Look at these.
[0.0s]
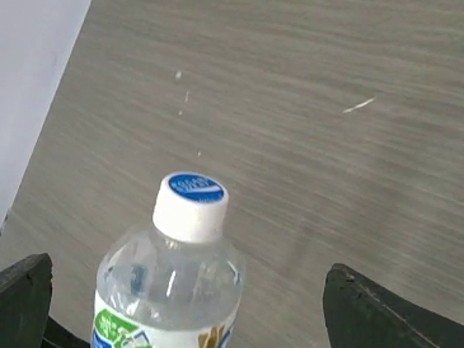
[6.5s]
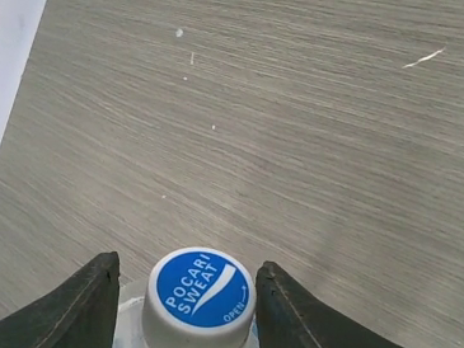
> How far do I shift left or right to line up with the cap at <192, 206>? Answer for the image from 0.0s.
The lateral shift required before the jaws line up with the cap at <192, 206> is 0.2 cm right.
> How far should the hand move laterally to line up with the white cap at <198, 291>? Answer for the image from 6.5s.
Centering the tool tip on the white cap at <198, 291> calls for a sideways translation of 0.4 cm right.
